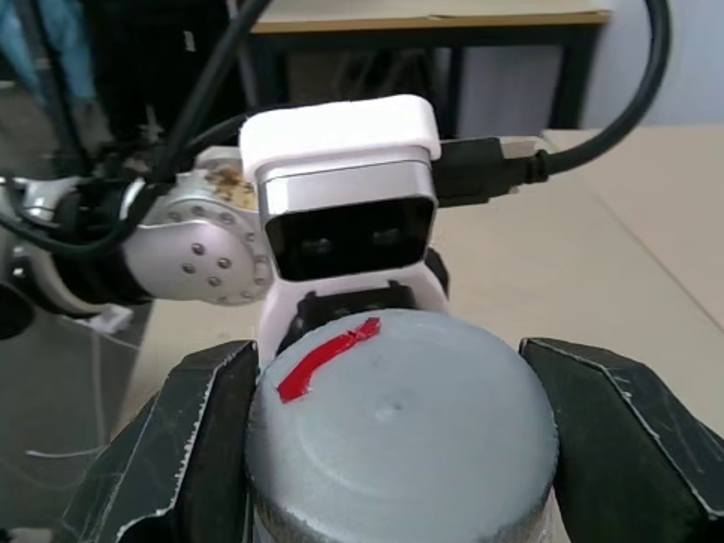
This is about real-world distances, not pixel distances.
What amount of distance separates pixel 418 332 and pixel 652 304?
352 millimetres

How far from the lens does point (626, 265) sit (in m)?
0.44

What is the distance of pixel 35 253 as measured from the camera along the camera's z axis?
25.7cm

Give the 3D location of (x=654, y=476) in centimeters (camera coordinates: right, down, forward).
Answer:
(3.2, 2.3, 6.4)

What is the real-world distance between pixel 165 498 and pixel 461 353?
0.171 feet

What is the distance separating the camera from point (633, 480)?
0.224ft

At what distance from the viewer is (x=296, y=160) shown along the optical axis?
129 millimetres

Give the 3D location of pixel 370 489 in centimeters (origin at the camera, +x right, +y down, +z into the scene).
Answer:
(0.1, 2.9, 7.6)

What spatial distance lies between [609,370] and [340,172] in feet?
0.24

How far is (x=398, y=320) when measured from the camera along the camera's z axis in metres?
0.10

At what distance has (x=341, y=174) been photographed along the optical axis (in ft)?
0.43

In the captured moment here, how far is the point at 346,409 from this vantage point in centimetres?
8.6

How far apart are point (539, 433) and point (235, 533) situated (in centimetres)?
4.5

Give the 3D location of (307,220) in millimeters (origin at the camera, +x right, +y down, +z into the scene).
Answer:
(-12, -11, 132)

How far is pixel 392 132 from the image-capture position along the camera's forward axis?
0.13 m

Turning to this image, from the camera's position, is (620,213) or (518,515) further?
(620,213)

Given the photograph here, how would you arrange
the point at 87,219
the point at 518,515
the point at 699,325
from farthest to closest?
1. the point at 699,325
2. the point at 87,219
3. the point at 518,515

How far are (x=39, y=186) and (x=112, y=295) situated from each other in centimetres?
6.0

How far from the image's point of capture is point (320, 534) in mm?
73

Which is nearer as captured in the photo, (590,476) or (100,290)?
(590,476)

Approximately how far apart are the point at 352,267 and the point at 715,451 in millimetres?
99

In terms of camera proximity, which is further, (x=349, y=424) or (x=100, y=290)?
(x=100, y=290)

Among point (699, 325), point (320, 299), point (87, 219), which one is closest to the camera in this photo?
point (320, 299)
